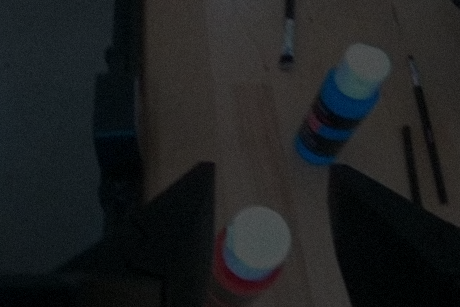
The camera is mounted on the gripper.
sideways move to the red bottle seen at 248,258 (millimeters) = left by 5
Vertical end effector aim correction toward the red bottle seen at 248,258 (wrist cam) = down
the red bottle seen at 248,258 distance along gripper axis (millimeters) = 55
